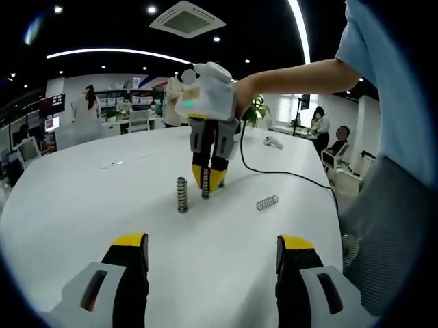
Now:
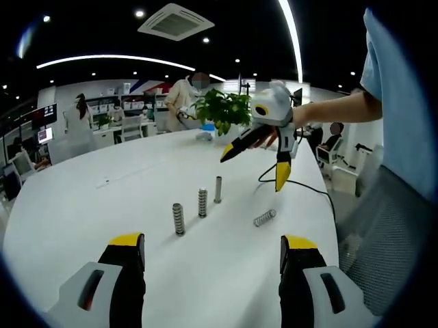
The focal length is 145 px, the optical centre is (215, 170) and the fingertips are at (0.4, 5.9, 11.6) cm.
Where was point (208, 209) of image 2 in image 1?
[211, 191]
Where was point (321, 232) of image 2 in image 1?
[323, 224]
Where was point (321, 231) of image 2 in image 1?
[323, 223]
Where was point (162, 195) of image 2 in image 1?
[166, 177]
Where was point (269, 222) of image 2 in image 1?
[272, 207]
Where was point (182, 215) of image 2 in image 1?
[185, 190]
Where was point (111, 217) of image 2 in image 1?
[114, 197]
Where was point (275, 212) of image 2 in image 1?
[278, 198]
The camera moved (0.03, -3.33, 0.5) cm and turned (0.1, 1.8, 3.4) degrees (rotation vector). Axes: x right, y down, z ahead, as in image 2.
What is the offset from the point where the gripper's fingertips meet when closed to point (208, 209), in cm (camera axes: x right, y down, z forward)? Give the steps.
Same point in image 1: (211, 191)
Lens distortion: too large to triangulate
Estimated depth ~ 28.0 cm
Right of the camera ~ -1.4 cm
Down from the camera ~ 7.8 cm
Offset = (right, down, depth) - fingertips = (-1.4, 7.8, 28.0) - (0.4, 5.9, 11.6) = (-1.8, 1.9, 16.4) cm
Would the fingertips close on that exact spot? no
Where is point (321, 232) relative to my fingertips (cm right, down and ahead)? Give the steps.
Same point in image 1: (323, 224)
Lens distortion: too large to triangulate
Estimated depth ~ 20.1 cm
Right of the camera ~ 20.2 cm
Down from the camera ~ 11.9 cm
Offset = (right, down, depth) - fingertips = (20.2, 11.9, 20.1) - (0.4, 5.9, 11.6) = (19.8, 6.0, 8.5) cm
Would the fingertips close on that exact spot? no
